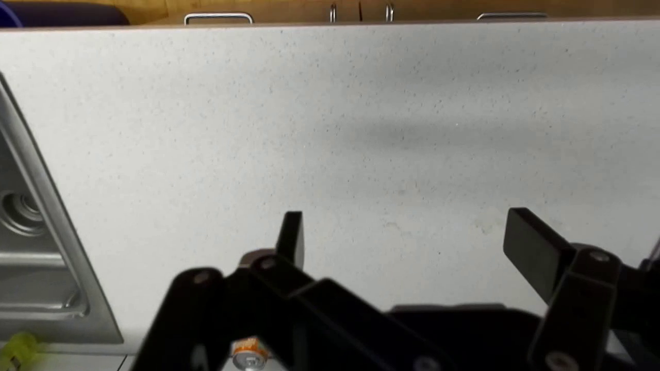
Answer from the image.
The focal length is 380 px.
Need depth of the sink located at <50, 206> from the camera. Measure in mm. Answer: About 612 mm
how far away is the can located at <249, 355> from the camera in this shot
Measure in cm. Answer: About 58.9 cm
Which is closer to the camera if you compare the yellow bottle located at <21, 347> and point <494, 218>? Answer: Point <494, 218>
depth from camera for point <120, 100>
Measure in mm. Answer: About 509 mm
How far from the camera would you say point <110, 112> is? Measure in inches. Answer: About 20.4 in
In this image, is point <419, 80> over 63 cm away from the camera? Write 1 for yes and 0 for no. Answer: 0
